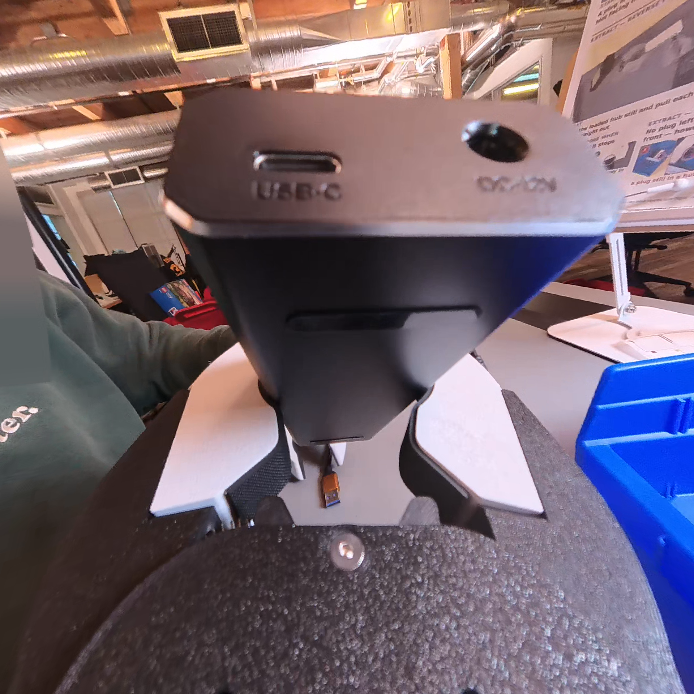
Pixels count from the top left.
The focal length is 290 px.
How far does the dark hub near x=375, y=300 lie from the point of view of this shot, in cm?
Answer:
4.0 centimetres
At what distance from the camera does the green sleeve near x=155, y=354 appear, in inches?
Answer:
18.3 inches
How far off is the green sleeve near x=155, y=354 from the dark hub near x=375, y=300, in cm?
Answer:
52.6 centimetres
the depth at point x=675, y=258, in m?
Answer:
2.736 metres
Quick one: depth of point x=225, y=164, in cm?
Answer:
3.0 centimetres
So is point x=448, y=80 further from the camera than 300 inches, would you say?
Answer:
No
